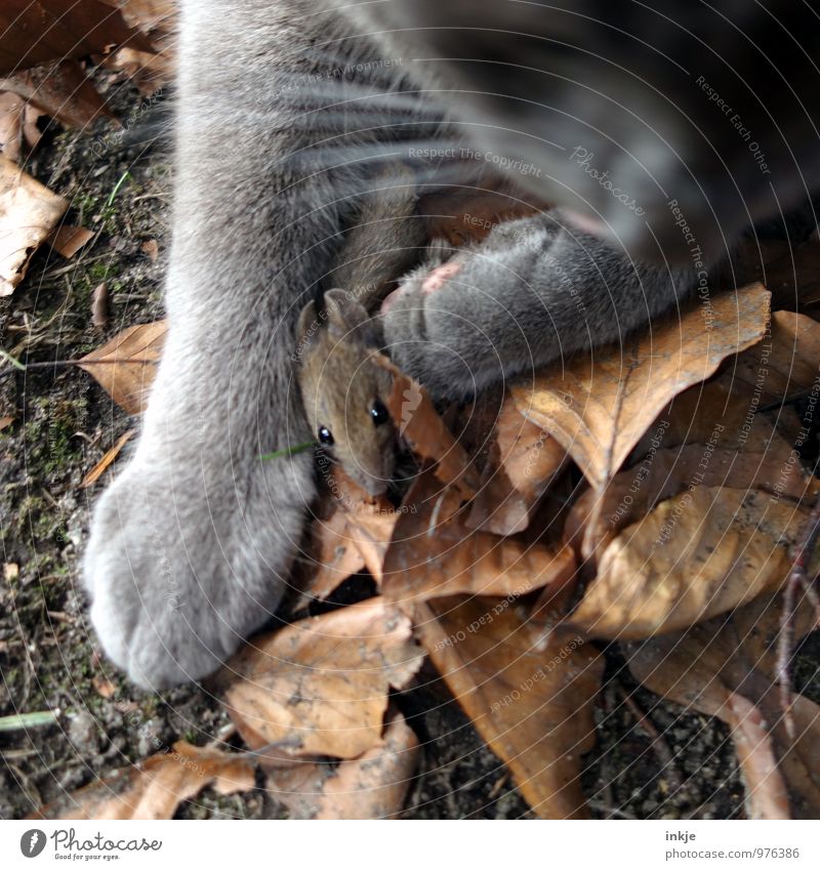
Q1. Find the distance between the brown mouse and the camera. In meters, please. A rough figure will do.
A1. Somewhere near 0.17 metres.

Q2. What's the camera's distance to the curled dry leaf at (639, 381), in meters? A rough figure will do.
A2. Its depth is about 0.18 metres.

